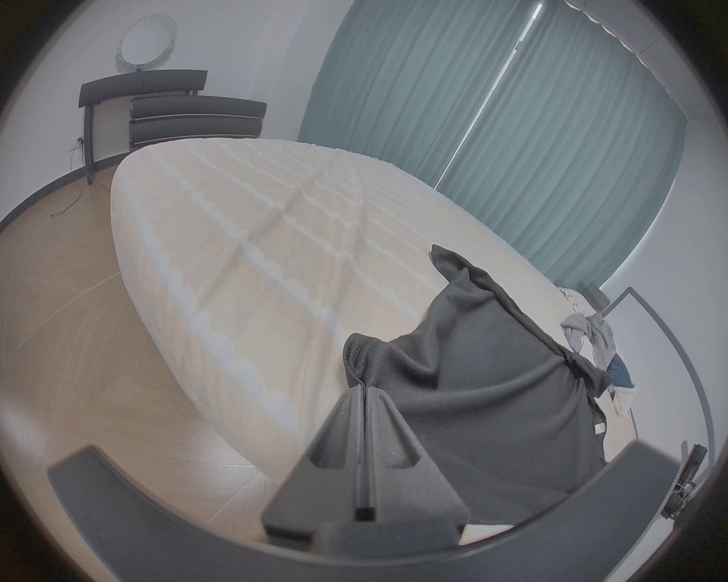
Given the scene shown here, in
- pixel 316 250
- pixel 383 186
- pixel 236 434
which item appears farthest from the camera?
pixel 383 186

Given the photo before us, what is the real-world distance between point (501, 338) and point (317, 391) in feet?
0.76

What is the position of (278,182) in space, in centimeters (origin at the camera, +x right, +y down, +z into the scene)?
(-14.4, -18.5, 29.7)

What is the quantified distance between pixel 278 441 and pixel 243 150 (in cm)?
53.9

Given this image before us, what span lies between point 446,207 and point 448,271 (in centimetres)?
67.3

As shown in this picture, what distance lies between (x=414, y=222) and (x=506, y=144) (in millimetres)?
1448

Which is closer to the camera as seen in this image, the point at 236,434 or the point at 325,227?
the point at 236,434

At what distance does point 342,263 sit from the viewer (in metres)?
0.21

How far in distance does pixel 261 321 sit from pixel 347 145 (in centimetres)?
206.7

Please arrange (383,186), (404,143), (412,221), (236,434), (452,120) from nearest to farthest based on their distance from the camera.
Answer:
1. (236,434)
2. (412,221)
3. (383,186)
4. (452,120)
5. (404,143)

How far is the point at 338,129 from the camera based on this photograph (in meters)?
1.58

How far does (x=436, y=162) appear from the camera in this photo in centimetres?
135.5

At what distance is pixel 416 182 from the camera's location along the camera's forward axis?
102.7cm

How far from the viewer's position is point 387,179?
0.68 meters

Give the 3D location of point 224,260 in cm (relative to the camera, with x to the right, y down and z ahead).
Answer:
(-12.0, -2.6, 14.9)

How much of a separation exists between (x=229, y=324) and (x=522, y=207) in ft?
5.93

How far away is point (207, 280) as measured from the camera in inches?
5.11

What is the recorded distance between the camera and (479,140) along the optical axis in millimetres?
1113

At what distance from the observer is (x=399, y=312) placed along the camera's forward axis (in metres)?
0.20

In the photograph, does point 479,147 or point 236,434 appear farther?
point 479,147

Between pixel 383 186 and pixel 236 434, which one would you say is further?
pixel 383 186

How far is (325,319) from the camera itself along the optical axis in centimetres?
15.2

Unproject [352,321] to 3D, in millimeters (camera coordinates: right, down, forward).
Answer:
(-9, 26, 164)
